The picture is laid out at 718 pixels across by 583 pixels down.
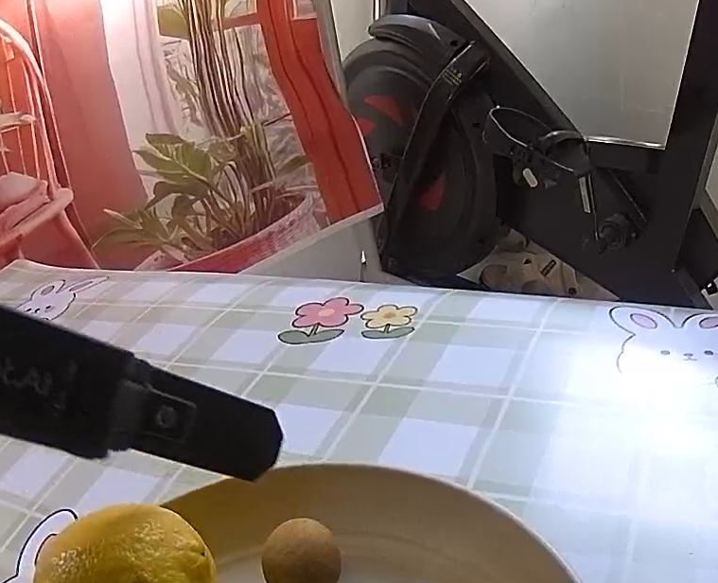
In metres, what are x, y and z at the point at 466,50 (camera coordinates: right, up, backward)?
(0.153, 0.381, -1.055)

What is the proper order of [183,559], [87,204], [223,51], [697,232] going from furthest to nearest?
[223,51], [87,204], [697,232], [183,559]

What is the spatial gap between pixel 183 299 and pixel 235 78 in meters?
0.766

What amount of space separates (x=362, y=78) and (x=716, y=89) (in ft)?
2.210

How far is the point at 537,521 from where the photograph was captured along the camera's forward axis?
235 mm

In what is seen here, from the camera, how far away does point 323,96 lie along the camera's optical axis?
1206mm

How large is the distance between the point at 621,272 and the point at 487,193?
0.882 ft

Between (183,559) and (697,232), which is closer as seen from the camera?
(183,559)

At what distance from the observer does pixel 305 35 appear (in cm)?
118.2

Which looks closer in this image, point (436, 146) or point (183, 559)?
point (183, 559)

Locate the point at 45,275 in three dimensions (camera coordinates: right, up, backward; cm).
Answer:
(-28.0, 2.4, -58.8)

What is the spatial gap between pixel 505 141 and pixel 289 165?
18.59 inches

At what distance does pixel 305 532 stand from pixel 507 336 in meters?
0.173

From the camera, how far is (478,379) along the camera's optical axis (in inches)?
12.65

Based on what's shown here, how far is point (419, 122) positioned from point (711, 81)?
1.664ft

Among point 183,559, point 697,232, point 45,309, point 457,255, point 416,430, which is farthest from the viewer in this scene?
point 457,255

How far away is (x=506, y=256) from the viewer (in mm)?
1323

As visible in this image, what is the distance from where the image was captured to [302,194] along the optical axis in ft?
3.943

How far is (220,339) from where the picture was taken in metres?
0.404

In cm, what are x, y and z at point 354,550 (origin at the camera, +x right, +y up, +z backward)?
(-0.3, -8.7, -22.9)

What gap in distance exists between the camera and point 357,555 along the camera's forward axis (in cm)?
22.7

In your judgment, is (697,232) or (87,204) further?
(87,204)

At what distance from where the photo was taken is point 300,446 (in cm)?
30.2
